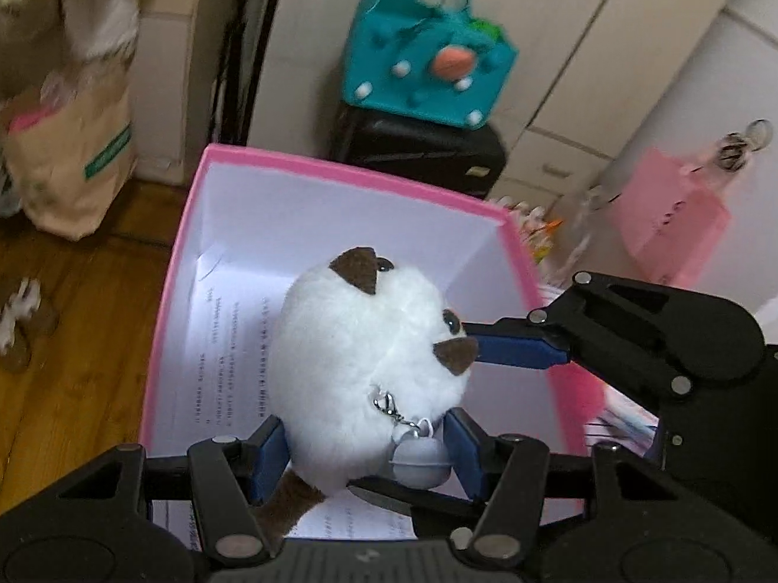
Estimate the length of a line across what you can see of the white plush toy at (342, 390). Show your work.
True size ≈ 7.3 cm
Endpoints: (285, 294), (388, 469)
Size in the image = √((388 − 285)² + (469 − 294)²) = 203 px
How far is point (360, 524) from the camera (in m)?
0.241
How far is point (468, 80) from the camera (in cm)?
69.5
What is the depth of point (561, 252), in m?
1.214
